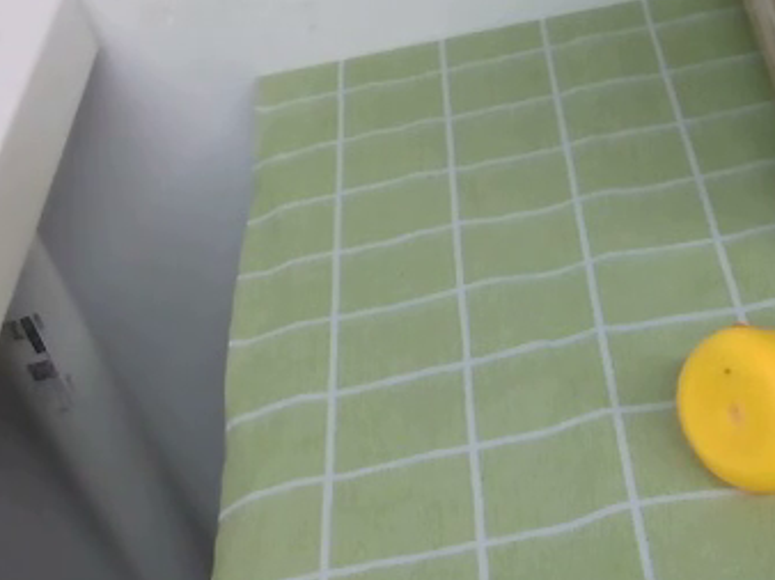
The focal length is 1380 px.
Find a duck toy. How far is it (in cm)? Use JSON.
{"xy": [757, 409], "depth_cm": 41.1}
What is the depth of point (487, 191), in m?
0.587
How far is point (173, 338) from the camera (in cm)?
80.5
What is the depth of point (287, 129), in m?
0.656
